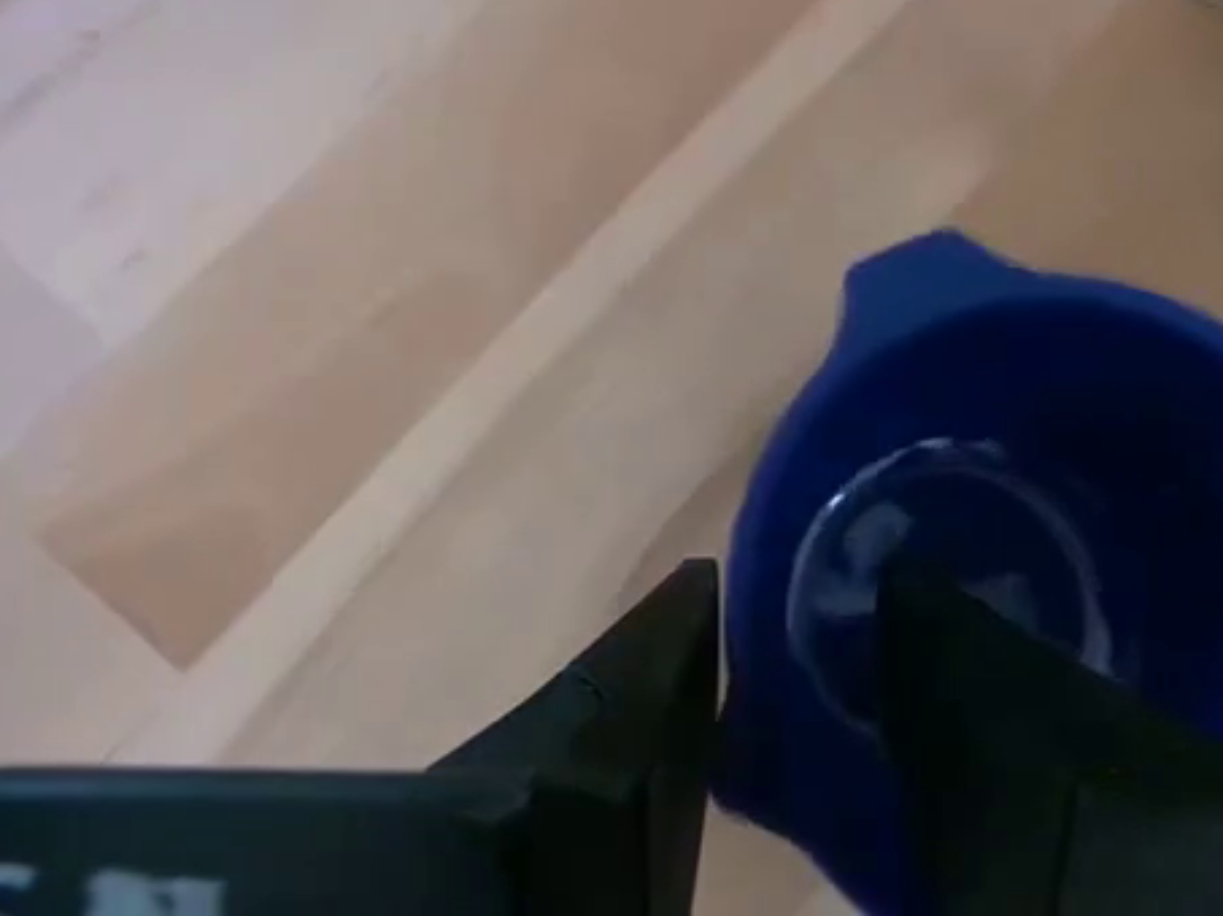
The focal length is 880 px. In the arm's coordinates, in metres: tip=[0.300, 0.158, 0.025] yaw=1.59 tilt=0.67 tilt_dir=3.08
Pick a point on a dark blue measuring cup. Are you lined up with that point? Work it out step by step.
Dark blue measuring cup: at (1043, 430)
Going straight down, the gripper lands at: (779, 606)
Offset right in the picture ~ 0.036 m
Offset up in the picture ~ 0.023 m
Picture right, in the arm's axes = (cos(yaw), sin(yaw)) = (cos(1.59), sin(1.59)) = (-0.019, 1.000)
Picture up, in the arm's axes = (-sin(yaw), cos(yaw)) = (-1.000, -0.019)
Move = offset right * picture right + offset up * picture up = 0.036 * (-0.019, 1.000) + 0.023 * (-1.000, -0.019) = (-0.024, 0.036) m
Target = tip + move = (0.300, 0.158) + (-0.024, 0.036) = (0.276, 0.194) m
Distance to move = sqrt((-0.024)**2 + 0.036**2) = 0.043 m
Lined up (within 0.02 m)? 0.043 >= 0.02, so no
